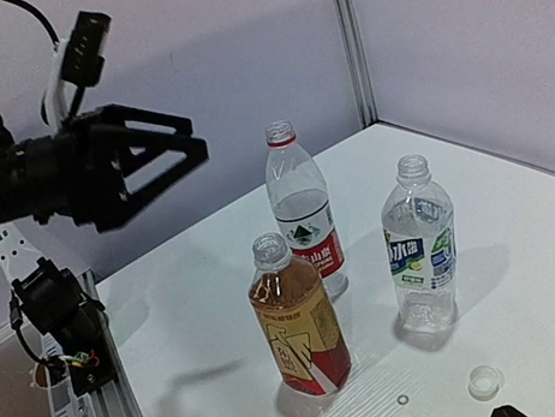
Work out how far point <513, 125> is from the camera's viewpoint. About 0.648 meters.
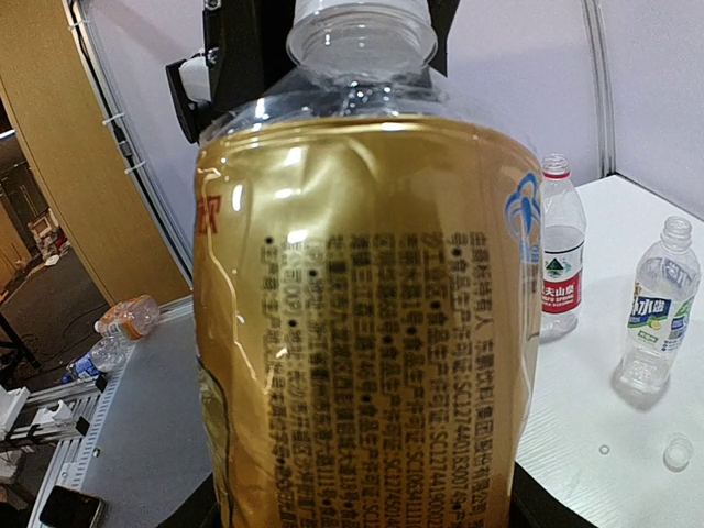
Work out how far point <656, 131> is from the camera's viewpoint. About 0.559 meters.
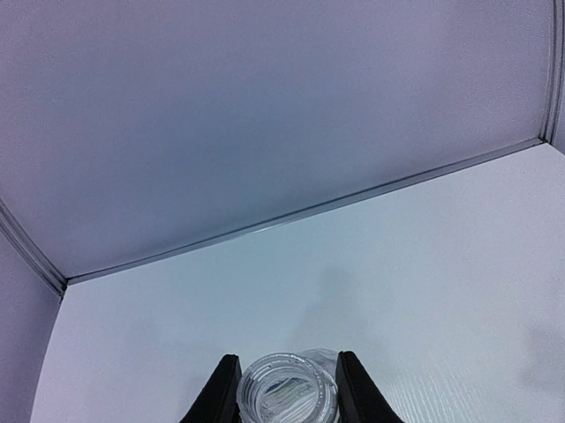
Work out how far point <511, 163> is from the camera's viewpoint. About 0.476 meters.
